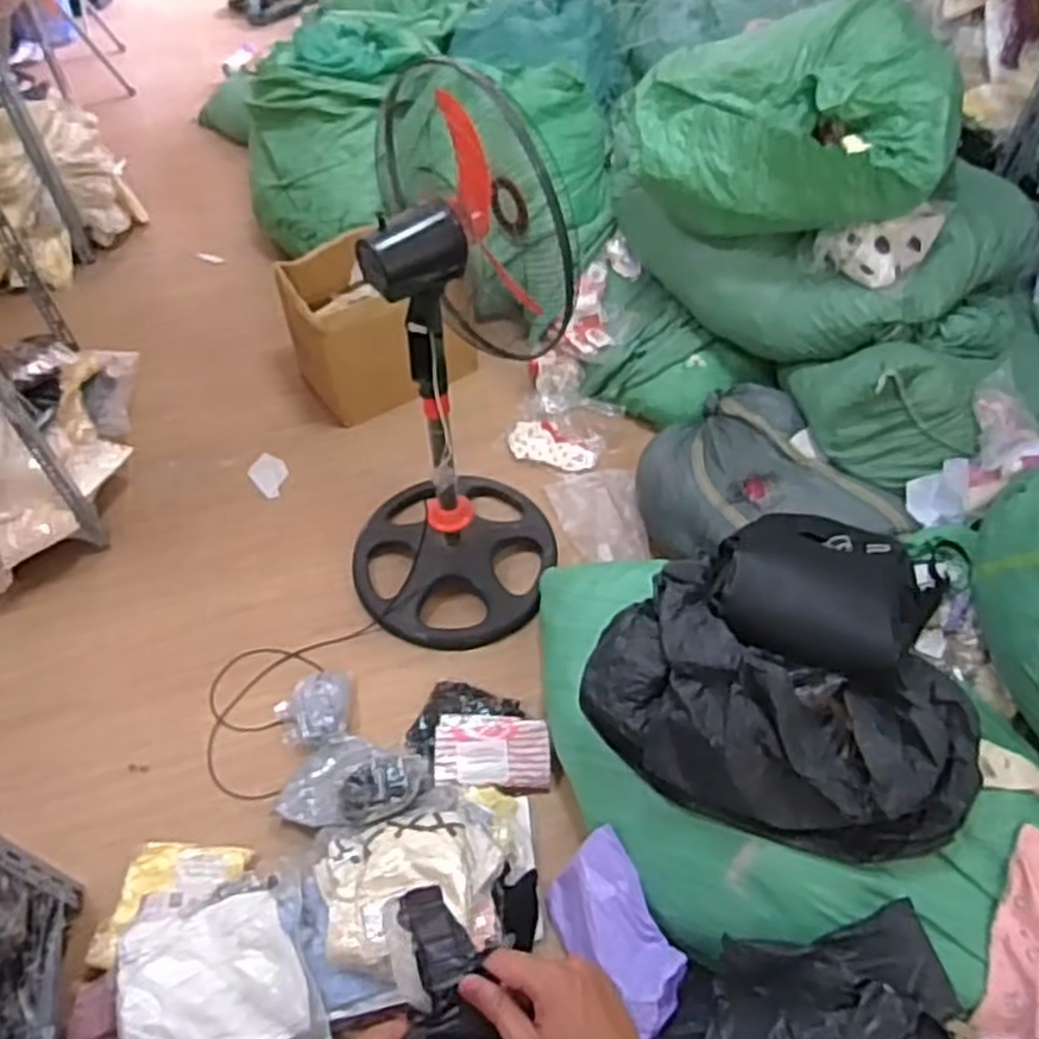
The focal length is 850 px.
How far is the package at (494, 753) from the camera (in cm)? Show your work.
Edges: (434, 747), (552, 758)
Physical span ~ 23.4 cm
Span in pixels = sqrt((552 - 434)**2 + (758 - 747)**2) = 119 px
Depth = focal length * physical span / span in pixels = 850 * 23.4 / 119 = 167.1 cm
